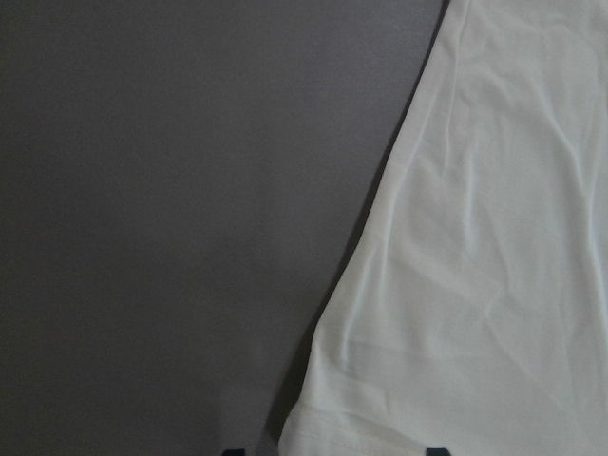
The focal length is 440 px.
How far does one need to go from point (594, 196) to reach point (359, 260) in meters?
0.135

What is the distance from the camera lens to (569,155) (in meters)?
0.217

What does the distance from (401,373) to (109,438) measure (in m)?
0.111

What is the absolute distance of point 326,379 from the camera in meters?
0.170

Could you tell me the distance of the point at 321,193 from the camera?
6.78 inches

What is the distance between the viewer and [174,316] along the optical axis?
6.02 inches

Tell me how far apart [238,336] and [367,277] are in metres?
0.056

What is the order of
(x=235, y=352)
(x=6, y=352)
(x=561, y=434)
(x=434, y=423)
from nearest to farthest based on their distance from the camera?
(x=6, y=352) → (x=235, y=352) → (x=434, y=423) → (x=561, y=434)

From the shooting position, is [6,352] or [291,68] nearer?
[6,352]

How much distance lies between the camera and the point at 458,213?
194mm

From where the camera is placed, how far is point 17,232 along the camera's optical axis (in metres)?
0.136

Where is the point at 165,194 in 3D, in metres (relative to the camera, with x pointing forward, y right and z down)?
(0.152, -0.048, -0.013)

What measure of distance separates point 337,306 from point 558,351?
4.71 inches

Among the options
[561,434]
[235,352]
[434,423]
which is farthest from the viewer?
[561,434]

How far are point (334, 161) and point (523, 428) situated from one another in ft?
0.503

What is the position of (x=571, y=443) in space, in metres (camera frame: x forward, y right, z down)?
(0.215, 0.131, 0.104)

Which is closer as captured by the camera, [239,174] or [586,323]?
[239,174]

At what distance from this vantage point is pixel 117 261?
0.146m

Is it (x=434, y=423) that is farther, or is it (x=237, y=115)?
(x=434, y=423)

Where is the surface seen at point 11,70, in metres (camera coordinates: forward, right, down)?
(0.136, -0.091, -0.050)

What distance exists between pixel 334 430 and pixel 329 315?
0.044m

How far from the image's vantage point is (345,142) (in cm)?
17.6

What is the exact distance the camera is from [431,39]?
0.191m
